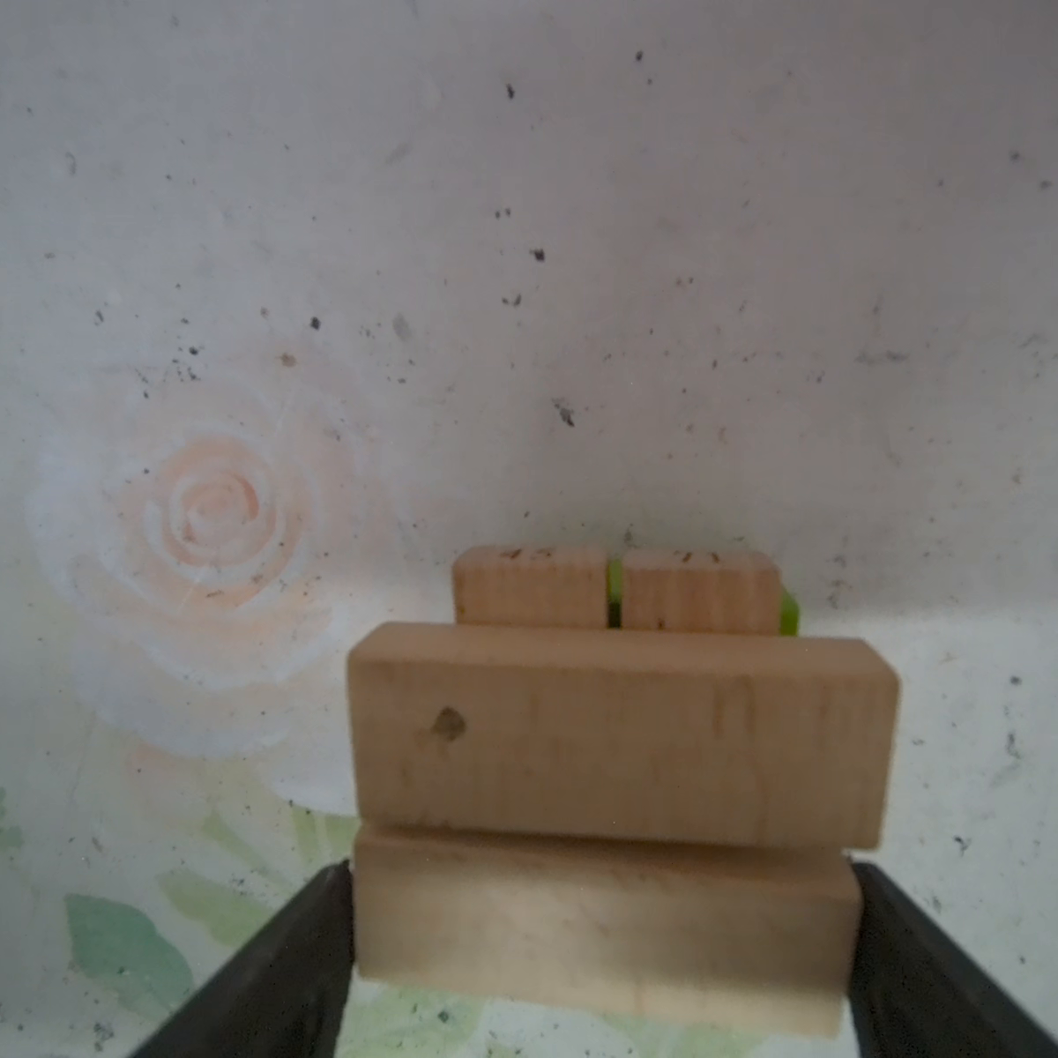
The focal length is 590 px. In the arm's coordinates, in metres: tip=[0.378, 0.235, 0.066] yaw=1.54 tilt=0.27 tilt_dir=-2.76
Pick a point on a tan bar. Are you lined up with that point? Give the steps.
Tan bar: pixel (601, 935)
Spot straight below the gripper: (591, 897)
Error right in the image ≈ 0.002 m
Error up in the image ≈ 0.000 m
Image right, in the arm's axes = (cos(yaw), sin(yaw)) = (cos(1.54), sin(1.54)) = (0.031, 1.000)
Image up, in the arm's axes = (-sin(yaw), cos(yaw)) = (-1.000, 0.031)
Move = error right × image right + error up × image up = 0.002 × (0.031, 1.000) + 0.000 × (-1.000, 0.031) = (0.000, 0.002) m
Target = tip + move = (0.378, 0.235) + (0.000, 0.002) = (0.378, 0.237) m
Length of the move = √(0.000² + 0.002²) = 0.002 m
Lined up (within 0.02 m)? 0.002 < 0.02, so yes
